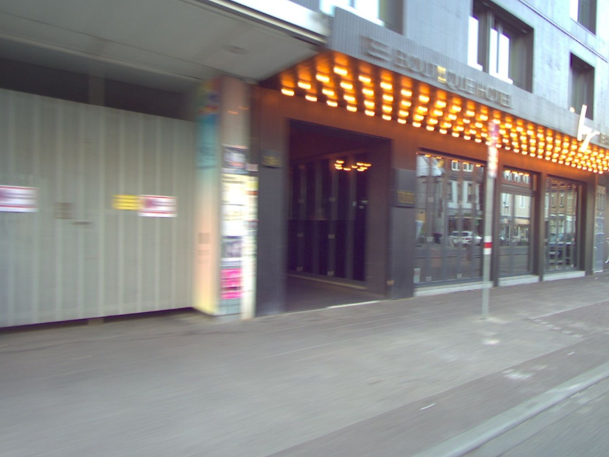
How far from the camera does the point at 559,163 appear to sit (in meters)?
12.5

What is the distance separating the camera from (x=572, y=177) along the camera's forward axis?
13.4 meters

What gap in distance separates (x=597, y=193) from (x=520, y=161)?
16.5 feet

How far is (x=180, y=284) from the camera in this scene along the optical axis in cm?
699

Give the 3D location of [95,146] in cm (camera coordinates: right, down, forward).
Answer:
(-279, -106, 624)

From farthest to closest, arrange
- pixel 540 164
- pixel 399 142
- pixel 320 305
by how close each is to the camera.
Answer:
pixel 540 164 > pixel 399 142 > pixel 320 305

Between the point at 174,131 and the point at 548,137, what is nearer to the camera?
the point at 174,131

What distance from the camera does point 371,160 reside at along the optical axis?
29.5 ft

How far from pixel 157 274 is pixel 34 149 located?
2194 millimetres

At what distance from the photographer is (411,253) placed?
29.0ft

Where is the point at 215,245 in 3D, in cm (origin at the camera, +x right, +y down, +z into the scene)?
(-127, 24, 656)

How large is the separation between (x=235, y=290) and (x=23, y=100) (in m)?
3.51

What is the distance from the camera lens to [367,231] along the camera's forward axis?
9158mm

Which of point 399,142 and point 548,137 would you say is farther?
point 548,137

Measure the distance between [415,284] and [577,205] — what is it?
8.44 metres

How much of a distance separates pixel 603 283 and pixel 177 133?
11.7 m

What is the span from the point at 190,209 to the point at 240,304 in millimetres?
1622

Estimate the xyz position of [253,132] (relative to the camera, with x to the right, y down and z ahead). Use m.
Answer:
(-0.74, -1.36, 6.67)

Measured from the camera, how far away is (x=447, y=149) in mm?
9442

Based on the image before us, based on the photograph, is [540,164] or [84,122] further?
[540,164]

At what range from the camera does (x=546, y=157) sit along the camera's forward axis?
12077 millimetres

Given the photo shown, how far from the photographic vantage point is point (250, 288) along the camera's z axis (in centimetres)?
672

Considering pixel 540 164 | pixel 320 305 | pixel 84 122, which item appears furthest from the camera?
pixel 540 164
